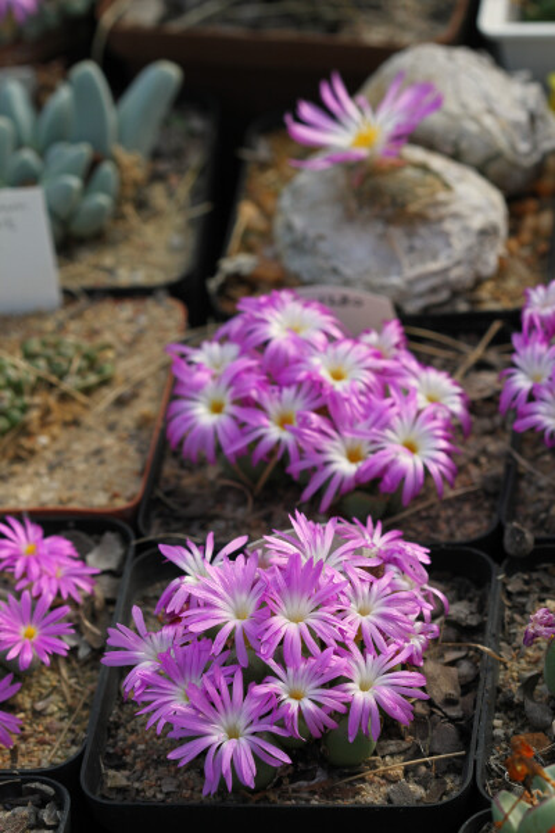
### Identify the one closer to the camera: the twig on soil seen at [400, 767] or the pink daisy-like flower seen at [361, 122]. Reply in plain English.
Comparing the twig on soil seen at [400, 767] and the pink daisy-like flower seen at [361, 122], the smaller distance from the camera belongs to the twig on soil.

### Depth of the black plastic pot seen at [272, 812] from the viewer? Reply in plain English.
Along the camera's viewing axis, the black plastic pot seen at [272, 812] is 0.286 m out.

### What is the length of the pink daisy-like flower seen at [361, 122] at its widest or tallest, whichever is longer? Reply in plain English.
From one end to the other, the pink daisy-like flower seen at [361, 122] is roughly 0.036 m.

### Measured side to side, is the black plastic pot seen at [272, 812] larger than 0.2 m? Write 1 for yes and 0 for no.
0

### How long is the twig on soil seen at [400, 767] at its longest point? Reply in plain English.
The longest visible dimension of the twig on soil seen at [400, 767] is 0.023 m.

